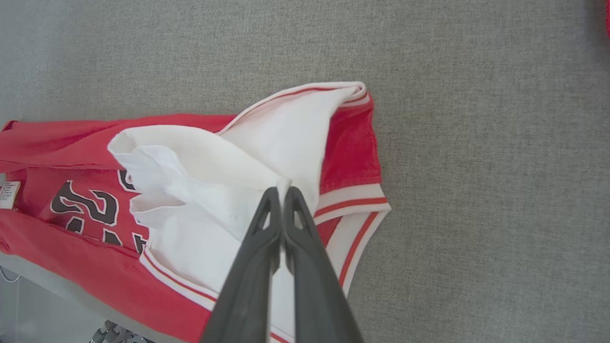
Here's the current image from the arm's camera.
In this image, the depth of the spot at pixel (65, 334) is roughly 78cm.
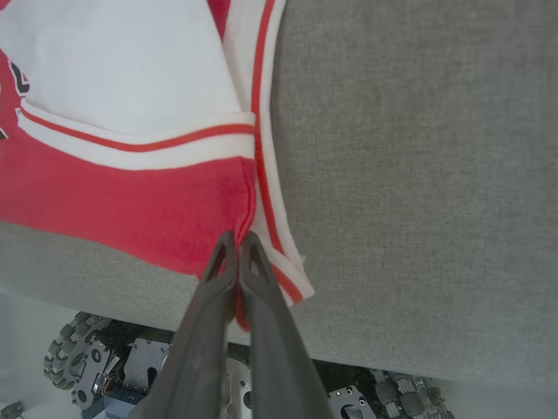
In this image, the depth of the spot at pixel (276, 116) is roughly 12cm.
